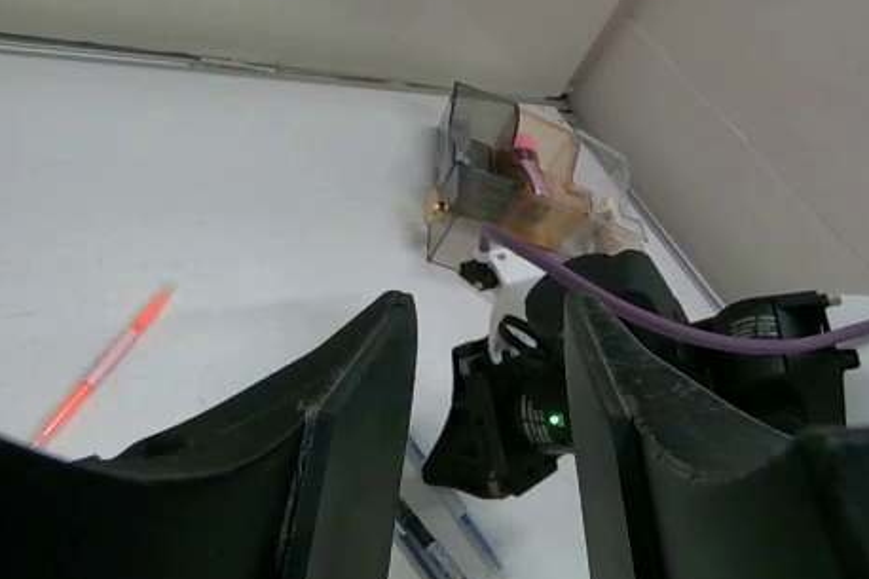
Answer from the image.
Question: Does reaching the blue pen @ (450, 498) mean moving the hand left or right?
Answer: left

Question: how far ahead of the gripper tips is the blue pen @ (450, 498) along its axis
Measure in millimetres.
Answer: approx. 101 millimetres

